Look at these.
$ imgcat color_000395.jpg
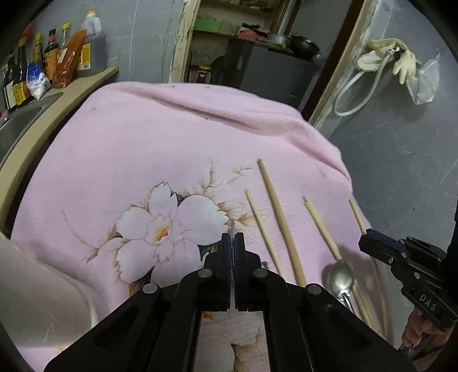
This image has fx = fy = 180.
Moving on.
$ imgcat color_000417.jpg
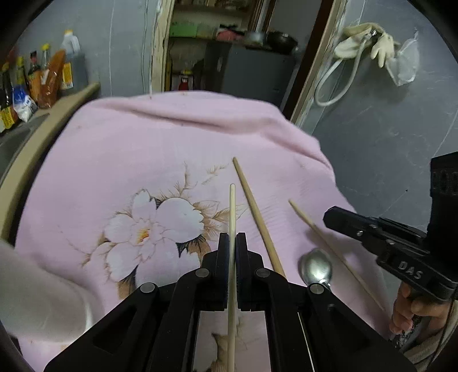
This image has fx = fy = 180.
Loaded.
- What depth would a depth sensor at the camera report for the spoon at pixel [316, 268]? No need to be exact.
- 14 cm from the camera.
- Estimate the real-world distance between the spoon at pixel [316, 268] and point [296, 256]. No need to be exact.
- Best guess: 3 cm.
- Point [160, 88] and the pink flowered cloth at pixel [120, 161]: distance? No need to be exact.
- The distance is about 53 cm.
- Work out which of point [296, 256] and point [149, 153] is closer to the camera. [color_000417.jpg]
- That would be point [296, 256].
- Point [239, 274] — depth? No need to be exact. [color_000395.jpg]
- I'd say 8 cm.
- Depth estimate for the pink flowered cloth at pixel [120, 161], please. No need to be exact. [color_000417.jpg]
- Approximately 19 cm.
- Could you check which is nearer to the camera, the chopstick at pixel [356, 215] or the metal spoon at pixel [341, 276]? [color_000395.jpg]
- Pretty sure it's the metal spoon.
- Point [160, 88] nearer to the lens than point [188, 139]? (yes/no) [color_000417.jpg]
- no
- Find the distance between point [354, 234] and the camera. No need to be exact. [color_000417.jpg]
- It's about 12 cm away.
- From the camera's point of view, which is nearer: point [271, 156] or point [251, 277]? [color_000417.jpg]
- The nearer one is point [251, 277].
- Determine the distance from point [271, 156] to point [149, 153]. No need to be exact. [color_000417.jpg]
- It comes to 18 cm.
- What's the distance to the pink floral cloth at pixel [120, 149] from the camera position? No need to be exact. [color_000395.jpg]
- I'd say 18 cm.
